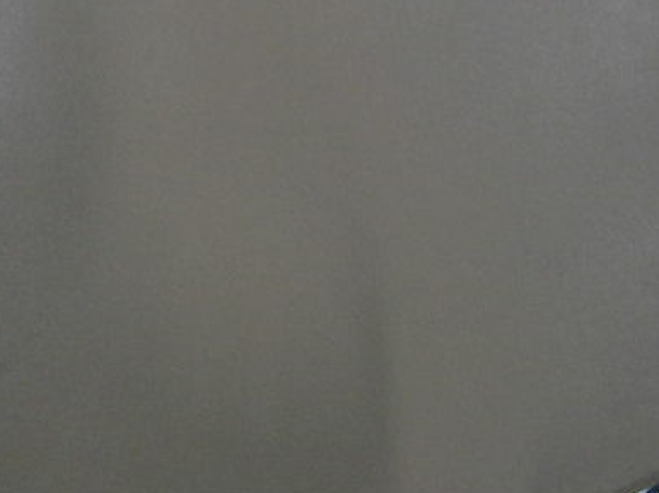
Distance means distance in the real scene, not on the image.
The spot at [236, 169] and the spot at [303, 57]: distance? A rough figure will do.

0.05 m.

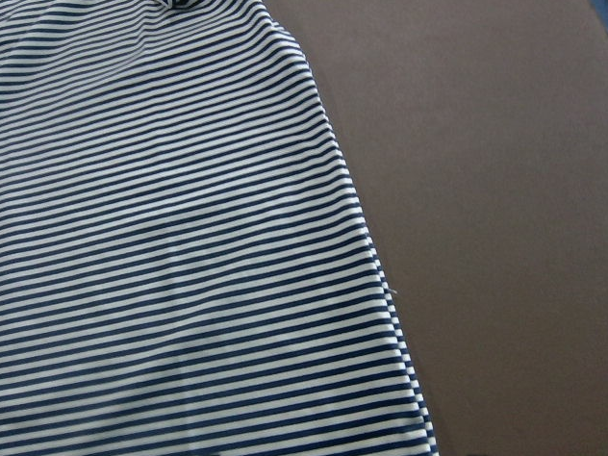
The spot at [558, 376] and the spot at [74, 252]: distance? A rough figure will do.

0.27 m.

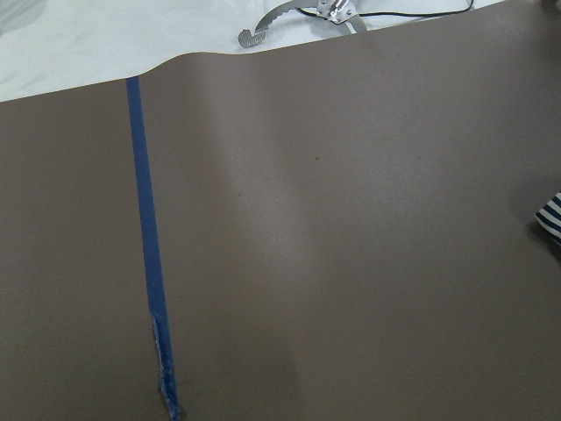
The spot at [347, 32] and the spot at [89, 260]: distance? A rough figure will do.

0.40 m.

